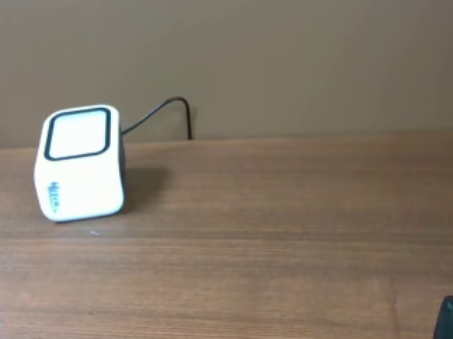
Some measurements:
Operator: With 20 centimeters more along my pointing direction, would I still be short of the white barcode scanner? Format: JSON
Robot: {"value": true}
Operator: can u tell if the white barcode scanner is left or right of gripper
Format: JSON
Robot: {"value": "left"}
